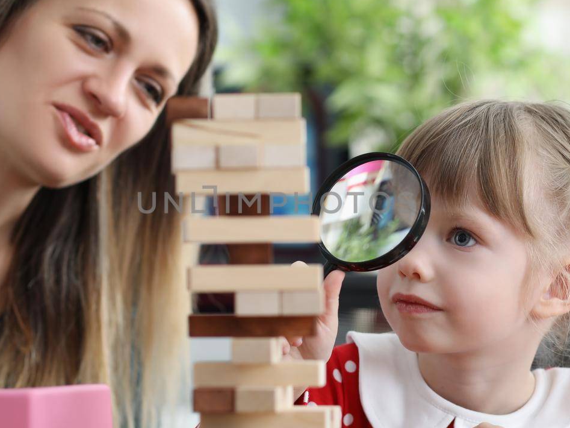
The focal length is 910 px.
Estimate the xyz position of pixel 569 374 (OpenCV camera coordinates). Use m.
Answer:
(0.33, 0.19, 1.06)

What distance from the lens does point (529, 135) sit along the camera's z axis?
1022mm

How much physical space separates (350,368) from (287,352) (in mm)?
257

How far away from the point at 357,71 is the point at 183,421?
123cm

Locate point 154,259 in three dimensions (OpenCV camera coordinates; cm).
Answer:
(-22, 8, 150)

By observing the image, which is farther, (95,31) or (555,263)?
(95,31)

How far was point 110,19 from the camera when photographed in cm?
120

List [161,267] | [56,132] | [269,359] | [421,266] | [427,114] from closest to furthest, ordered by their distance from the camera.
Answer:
[269,359], [421,266], [56,132], [161,267], [427,114]

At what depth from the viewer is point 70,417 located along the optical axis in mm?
673

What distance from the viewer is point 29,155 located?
123 cm

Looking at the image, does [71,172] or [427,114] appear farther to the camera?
[427,114]

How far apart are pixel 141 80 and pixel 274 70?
1.60m

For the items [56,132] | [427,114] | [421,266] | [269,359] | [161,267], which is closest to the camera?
[269,359]

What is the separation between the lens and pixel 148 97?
1271 millimetres

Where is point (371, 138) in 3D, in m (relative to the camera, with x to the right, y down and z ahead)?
(0.27, -0.24, 2.86)

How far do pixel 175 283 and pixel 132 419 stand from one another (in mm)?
231

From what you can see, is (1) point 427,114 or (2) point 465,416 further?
(1) point 427,114

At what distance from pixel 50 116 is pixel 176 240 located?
1.21 ft

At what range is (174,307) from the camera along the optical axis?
4.95 feet

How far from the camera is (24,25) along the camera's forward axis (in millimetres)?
1268

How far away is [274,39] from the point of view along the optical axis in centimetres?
284

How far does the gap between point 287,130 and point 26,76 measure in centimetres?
68

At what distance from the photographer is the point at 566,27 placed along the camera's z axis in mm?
3077
